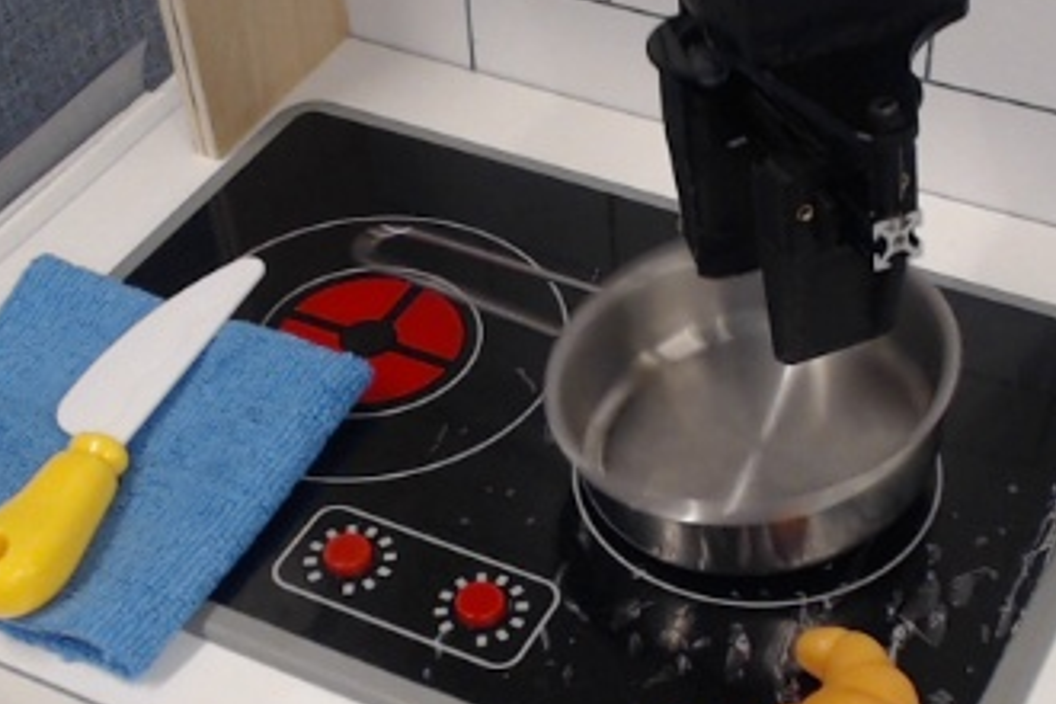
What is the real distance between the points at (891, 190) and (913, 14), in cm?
4.3
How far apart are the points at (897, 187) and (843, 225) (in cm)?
1.5
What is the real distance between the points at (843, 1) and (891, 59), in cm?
1.5
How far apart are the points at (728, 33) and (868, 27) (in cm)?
2.7
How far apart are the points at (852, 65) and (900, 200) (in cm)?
2.7
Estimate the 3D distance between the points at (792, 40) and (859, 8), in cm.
1.4
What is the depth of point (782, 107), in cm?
38.7
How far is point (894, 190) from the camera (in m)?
0.351
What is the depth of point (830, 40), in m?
0.368
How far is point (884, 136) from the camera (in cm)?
33.9
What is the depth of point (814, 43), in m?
0.367
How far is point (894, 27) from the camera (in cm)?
37.0
